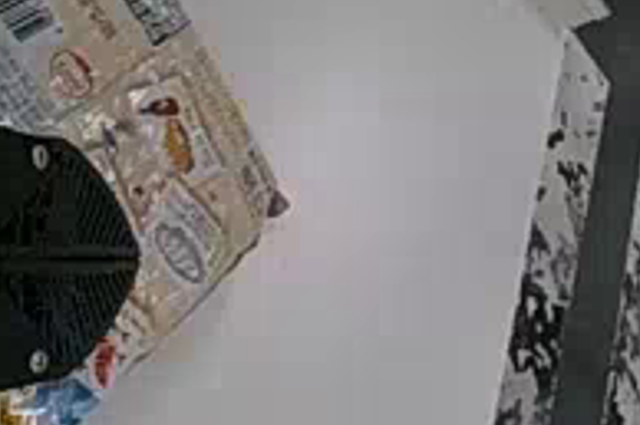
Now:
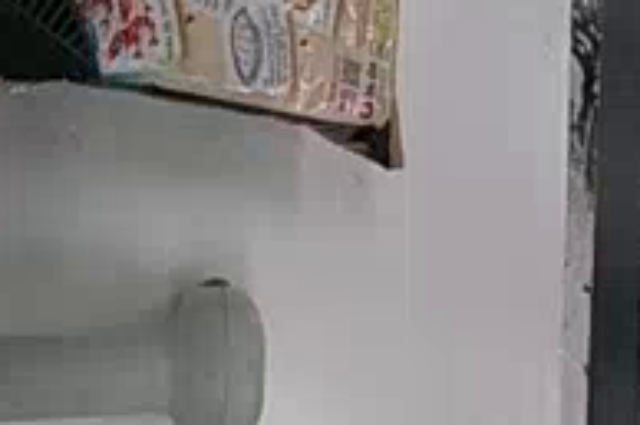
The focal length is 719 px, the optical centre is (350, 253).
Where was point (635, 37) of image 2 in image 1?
[595, 358]
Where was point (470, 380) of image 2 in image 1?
out of view
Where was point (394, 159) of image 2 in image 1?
out of view
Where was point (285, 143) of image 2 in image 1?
out of view
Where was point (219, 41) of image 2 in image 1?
out of view
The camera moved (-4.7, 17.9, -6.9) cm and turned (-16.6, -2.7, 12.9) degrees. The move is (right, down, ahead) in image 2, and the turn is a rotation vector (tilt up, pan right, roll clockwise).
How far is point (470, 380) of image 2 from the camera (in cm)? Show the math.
Same point in image 1: out of view, so can't triangulate
Estimated depth ≈ 46.7 cm
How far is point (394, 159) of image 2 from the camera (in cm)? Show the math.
Same point in image 1: out of view, so can't triangulate
Estimated depth ≈ 36.1 cm
